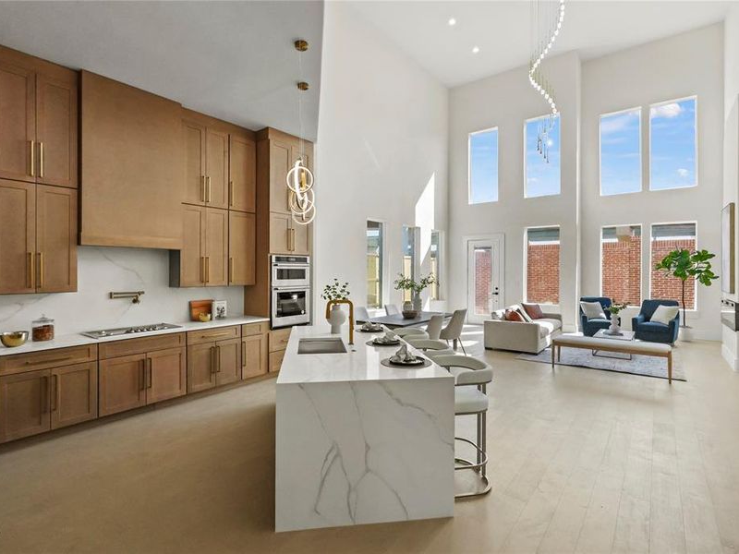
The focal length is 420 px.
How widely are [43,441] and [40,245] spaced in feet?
5.21

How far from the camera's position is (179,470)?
283 cm

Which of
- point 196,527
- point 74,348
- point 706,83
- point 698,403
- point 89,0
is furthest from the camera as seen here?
point 706,83

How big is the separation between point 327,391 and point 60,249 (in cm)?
293

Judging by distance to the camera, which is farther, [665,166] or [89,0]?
[665,166]

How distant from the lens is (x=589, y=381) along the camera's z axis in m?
5.02

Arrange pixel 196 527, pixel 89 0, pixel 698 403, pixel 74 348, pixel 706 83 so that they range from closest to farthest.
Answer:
pixel 196 527
pixel 89 0
pixel 74 348
pixel 698 403
pixel 706 83

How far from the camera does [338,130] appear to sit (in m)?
6.88

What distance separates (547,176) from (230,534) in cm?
937

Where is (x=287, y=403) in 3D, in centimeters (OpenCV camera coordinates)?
(-42, 65, 211)

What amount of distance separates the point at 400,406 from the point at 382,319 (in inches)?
143

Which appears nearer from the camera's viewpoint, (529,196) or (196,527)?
(196,527)

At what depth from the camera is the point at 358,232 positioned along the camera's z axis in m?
7.30

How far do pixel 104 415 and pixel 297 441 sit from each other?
247 centimetres

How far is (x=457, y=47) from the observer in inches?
345

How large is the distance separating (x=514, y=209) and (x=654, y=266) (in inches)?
121

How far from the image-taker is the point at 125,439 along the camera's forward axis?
3350 millimetres

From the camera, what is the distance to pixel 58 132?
3520mm

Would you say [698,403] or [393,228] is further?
[393,228]

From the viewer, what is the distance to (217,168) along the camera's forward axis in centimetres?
486

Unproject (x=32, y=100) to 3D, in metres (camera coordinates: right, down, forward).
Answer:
(-2.74, -1.44, 3.37)

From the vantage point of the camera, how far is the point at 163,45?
327 cm

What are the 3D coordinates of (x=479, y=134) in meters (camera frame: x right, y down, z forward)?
(2.76, -3.57, 10.41)
